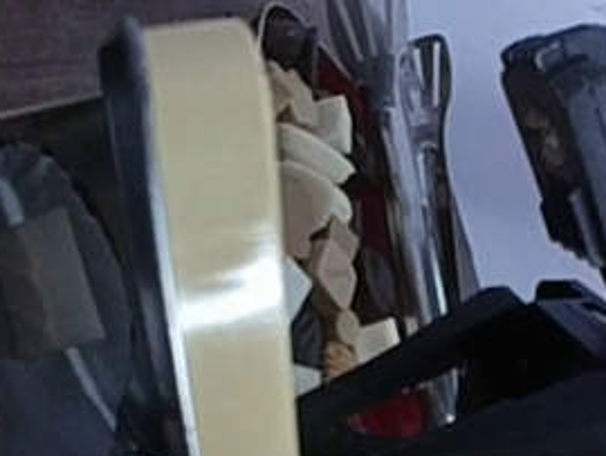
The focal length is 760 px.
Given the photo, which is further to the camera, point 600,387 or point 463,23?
point 463,23

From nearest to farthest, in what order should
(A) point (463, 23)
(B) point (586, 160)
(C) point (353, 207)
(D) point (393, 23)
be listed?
(B) point (586, 160), (C) point (353, 207), (D) point (393, 23), (A) point (463, 23)

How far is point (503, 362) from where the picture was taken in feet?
0.679

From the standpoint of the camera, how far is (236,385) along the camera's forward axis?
0.075 m

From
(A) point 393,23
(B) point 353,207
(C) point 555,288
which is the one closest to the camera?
(C) point 555,288

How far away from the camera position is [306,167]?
0.319 m

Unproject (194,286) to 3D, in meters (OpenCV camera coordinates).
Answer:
(-0.011, 0.006, 0.074)

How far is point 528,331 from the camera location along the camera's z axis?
0.205 meters

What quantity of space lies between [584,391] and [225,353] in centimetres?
10.8

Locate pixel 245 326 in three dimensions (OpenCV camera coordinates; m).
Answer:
(-0.006, 0.010, 0.075)

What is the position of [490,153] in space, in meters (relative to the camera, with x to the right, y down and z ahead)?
(0.158, -0.065, 0.631)

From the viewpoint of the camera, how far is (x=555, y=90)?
153 mm

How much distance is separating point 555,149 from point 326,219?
16.1cm

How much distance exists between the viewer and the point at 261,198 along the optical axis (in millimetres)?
78

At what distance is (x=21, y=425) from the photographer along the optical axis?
0.178m

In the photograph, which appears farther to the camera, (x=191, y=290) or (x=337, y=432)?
(x=337, y=432)

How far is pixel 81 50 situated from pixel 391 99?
0.188 meters

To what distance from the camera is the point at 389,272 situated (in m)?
0.376

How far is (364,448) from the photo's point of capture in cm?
20.7

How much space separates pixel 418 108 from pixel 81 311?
27.3 cm

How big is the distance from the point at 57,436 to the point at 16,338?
29mm

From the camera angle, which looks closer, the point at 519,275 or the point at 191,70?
the point at 191,70

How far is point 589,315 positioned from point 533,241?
0.448 meters
